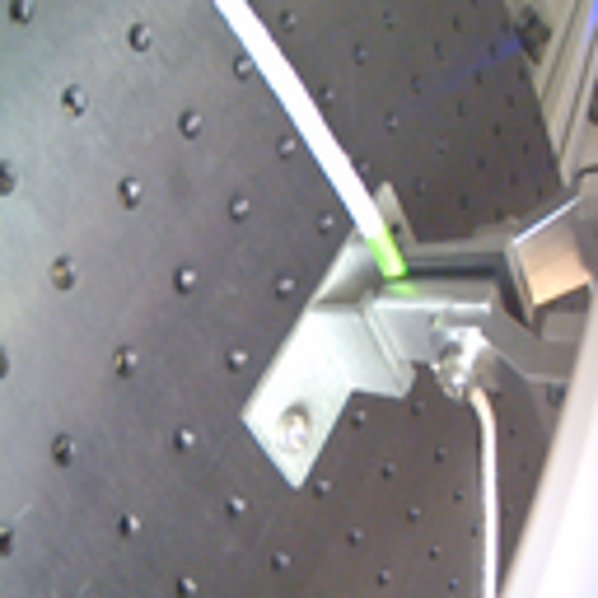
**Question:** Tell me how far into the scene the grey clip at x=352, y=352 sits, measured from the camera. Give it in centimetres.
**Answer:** Somewhere near 15.8 cm.

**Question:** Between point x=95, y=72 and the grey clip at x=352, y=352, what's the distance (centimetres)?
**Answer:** Just about 10.1 cm.

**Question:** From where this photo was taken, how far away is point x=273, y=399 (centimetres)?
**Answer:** Its depth is about 15.3 cm.

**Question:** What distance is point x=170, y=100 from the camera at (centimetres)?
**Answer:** About 13.6 cm from the camera.

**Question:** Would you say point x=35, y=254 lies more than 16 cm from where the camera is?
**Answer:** no

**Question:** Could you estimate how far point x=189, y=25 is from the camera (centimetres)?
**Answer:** Around 13.9 cm.

